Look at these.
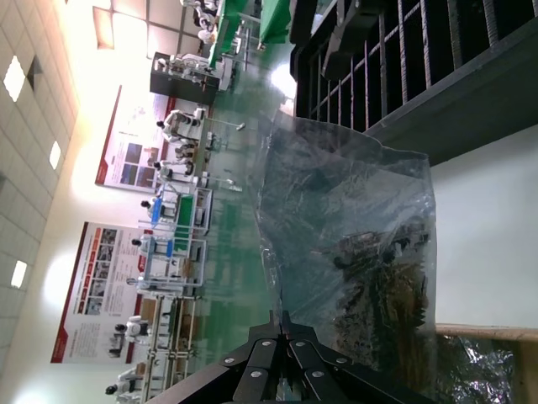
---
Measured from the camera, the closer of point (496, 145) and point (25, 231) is point (496, 145).
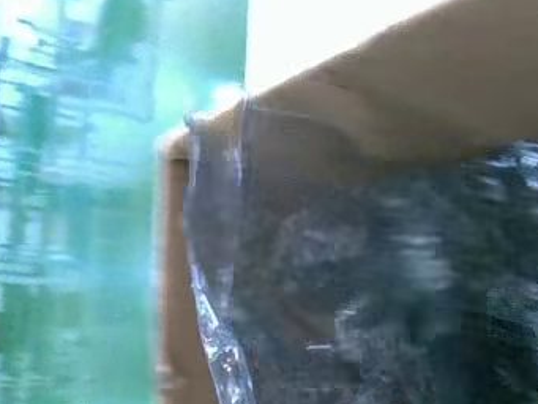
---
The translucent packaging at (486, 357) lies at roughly 0.28 m from the camera.
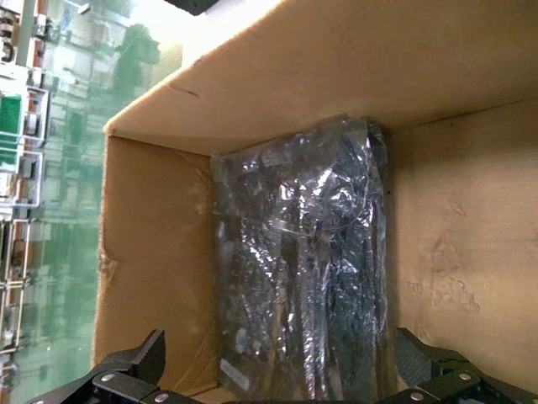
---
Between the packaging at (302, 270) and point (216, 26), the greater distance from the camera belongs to point (216, 26).
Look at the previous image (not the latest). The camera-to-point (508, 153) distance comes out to 0.27 m.
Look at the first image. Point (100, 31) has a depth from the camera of 8.06 m.
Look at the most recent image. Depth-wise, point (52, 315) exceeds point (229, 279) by 3.76 m.
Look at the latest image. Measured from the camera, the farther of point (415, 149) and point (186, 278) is point (186, 278).
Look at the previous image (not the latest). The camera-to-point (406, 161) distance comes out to 0.28 m.
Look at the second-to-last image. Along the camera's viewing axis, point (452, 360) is 0.29 m out.
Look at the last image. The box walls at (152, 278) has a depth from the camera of 0.28 m.
